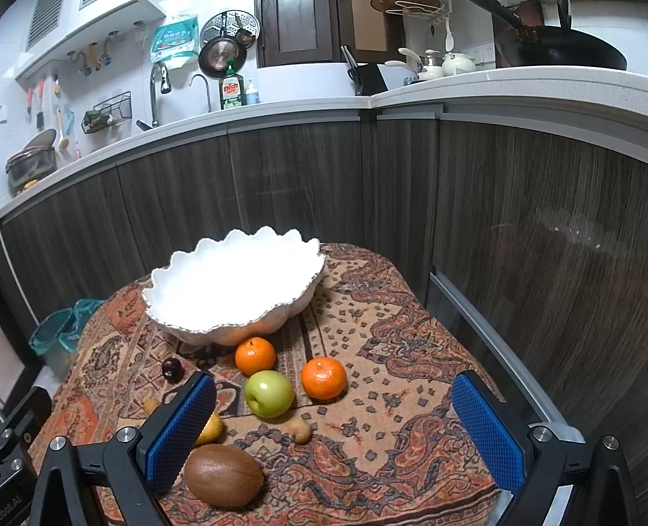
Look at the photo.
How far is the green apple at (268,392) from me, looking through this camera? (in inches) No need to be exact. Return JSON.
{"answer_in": 9}
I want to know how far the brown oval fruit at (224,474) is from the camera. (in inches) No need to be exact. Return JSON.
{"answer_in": 6}
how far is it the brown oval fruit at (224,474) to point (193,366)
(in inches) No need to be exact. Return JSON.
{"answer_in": 7}
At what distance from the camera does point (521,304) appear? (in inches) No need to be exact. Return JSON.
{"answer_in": 13}
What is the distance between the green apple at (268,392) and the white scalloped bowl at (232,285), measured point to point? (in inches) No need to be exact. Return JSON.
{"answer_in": 11}
